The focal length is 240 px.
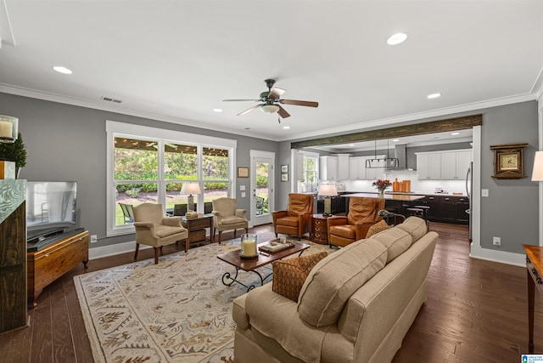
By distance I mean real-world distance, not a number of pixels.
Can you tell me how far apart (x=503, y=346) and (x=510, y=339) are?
0.16 m

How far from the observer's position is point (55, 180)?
3664mm

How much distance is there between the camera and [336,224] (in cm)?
467

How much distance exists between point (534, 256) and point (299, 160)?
231 inches

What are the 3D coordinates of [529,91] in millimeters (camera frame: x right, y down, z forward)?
(3743, -1307, 3469)

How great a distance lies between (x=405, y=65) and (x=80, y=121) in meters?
4.82

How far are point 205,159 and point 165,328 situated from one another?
160 inches

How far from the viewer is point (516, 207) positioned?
373 centimetres

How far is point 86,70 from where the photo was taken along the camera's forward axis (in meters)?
2.84

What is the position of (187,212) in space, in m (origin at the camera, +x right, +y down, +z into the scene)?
(-1.70, 0.62, 4.86)

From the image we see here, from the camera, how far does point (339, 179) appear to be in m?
9.91

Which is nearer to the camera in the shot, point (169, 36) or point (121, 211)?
point (169, 36)

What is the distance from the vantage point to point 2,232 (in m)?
2.11

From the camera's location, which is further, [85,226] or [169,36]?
[85,226]

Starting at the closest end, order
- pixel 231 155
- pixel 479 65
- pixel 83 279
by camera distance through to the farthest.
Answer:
pixel 479 65 < pixel 83 279 < pixel 231 155

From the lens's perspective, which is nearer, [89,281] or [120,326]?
[120,326]

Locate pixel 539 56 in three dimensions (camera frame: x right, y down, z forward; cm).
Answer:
(283, -132, 252)

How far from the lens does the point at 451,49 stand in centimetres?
238

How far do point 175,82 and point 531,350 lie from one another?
4.46 metres

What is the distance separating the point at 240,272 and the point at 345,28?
313cm

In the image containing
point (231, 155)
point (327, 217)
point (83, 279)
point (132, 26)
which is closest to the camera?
point (132, 26)

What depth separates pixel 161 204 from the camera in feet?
14.8

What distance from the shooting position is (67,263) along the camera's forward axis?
3.09 metres
